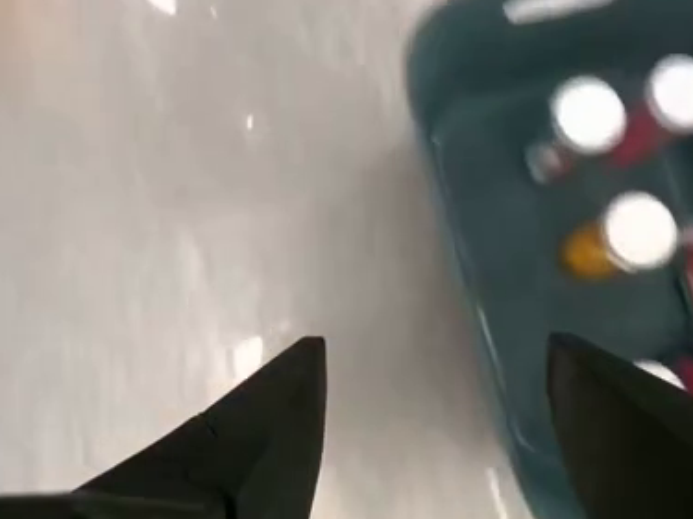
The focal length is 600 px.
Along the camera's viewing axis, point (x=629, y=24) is 24.7 cm out.
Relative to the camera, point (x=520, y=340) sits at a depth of 26.5 cm.
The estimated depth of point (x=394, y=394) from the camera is 26.6 cm.
